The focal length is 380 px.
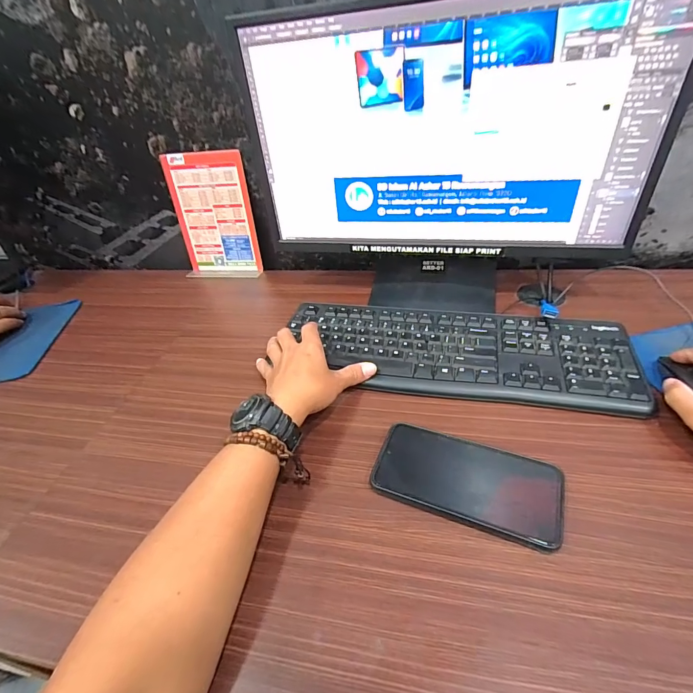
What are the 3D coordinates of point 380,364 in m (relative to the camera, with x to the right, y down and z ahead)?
(0.042, 0.022, 0.462)

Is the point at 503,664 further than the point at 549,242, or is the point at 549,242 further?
the point at 549,242

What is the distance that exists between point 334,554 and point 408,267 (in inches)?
18.34

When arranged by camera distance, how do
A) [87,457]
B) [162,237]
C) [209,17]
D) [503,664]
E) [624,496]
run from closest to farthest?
[503,664] → [624,496] → [87,457] → [209,17] → [162,237]

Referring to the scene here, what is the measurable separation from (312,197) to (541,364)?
1.256ft

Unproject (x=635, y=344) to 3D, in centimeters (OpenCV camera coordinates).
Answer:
(35.5, -0.3, 46.6)

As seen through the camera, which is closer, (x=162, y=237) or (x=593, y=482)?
(x=593, y=482)

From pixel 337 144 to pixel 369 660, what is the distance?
54.3 cm

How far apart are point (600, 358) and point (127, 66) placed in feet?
2.58

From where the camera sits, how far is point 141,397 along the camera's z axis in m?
0.49

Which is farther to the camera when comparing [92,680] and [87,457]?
[87,457]

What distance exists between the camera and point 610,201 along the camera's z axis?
46.4cm

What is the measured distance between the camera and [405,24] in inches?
16.20

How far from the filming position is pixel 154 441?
0.44 meters

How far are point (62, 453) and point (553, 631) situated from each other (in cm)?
50.0

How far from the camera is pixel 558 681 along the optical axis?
245 mm

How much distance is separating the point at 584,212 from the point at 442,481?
38.3 centimetres

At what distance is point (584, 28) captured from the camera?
37.8 cm

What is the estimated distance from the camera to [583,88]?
1.334 feet

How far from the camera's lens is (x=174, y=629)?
23.6 centimetres

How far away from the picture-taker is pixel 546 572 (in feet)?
0.96

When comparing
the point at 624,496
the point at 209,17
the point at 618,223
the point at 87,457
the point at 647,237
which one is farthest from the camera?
the point at 647,237

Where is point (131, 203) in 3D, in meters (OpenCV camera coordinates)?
(-0.420, -0.279, 0.741)
